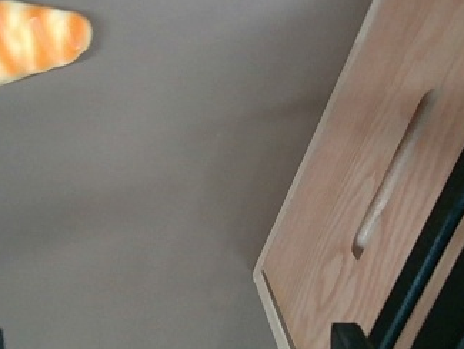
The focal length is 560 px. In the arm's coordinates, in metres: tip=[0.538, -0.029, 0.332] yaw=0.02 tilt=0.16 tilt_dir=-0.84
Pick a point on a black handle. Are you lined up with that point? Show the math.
Black handle: at (454, 206)
Going straight down, the gripper lands at: (148, 84)
Offset right in the picture: about 0.129 m
Offset up in the picture: about -0.005 m
Picture right, in the arm's axes = (cos(yaw), sin(yaw)) = (cos(0.02), sin(0.02)) = (1.000, 0.020)
Picture up, in the arm's axes = (-sin(yaw), cos(yaw)) = (-0.020, 1.000)
Move = offset right * picture right + offset up * picture up = 0.129 * (1.000, 0.020) + (-0.005) * (-0.020, 1.000) = (0.129, -0.002) m
Goal = tip + move = (0.538, -0.029) + (0.129, -0.002) = (0.667, -0.031) m
Distance to move = sqrt(0.129^2 + (-0.002)^2) = 0.129 m
Lined up (within 0.02 m)? 0.129 >= 0.02, so no
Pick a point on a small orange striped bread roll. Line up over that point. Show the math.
Small orange striped bread roll: at (3, 46)
Going straight down, the gripper lands at: (148, 84)
Offset right in the picture: about -0.108 m
Offset up in the picture: about 0.040 m
Picture right, in the arm's axes = (cos(yaw), sin(yaw)) = (cos(0.02), sin(0.02)) = (1.000, 0.020)
Picture up, in the arm's axes = (-sin(yaw), cos(yaw)) = (-0.020, 1.000)
Move = offset right * picture right + offset up * picture up = -0.108 * (1.000, 0.020) + 0.040 * (-0.020, 1.000) = (-0.109, 0.038) m
Goal = tip + move = (0.538, -0.029) + (-0.109, 0.038) = (0.429, 0.009) m
Distance to move = sqrt((-0.109)^2 + 0.038^2) = 0.115 m
Lined up before the move (within 0.02 m)? 0.115 >= 0.02, so no
